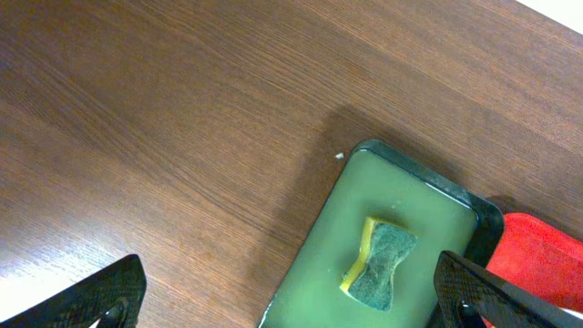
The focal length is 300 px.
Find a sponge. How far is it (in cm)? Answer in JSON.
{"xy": [387, 242], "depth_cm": 33.1}
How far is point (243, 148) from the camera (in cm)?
35.7
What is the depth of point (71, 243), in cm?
34.1
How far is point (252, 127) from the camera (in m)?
0.360
